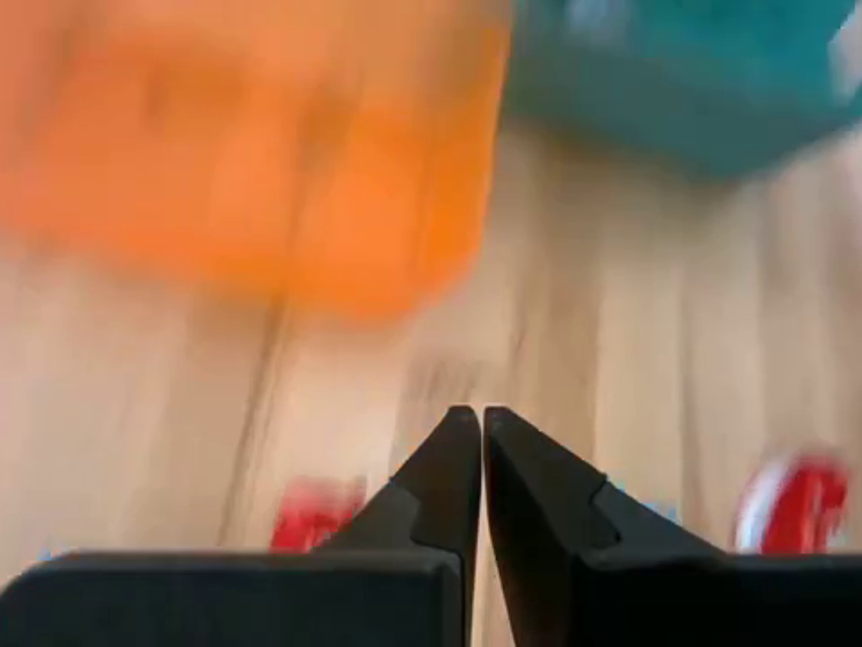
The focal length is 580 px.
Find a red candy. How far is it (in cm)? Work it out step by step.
Position in the image: (794, 500)
Edge pixels: (742, 503), (844, 503)
Size in pixels = 844 - 742 = 102 px
True size ≈ 4.5 cm
Distance from the camera = focal length * true size / size in pixels = 580 * 4.5 / 102 = 25.6 cm
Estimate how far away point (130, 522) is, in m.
0.20
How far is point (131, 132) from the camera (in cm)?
23.6
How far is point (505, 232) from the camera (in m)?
0.27
